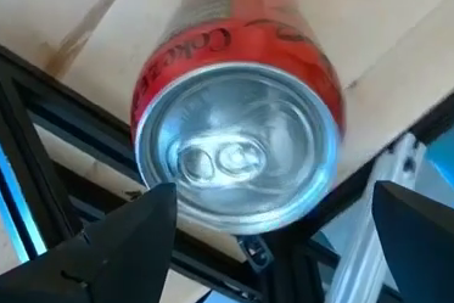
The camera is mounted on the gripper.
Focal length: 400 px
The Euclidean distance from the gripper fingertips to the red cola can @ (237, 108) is twenty-nine millimetres.
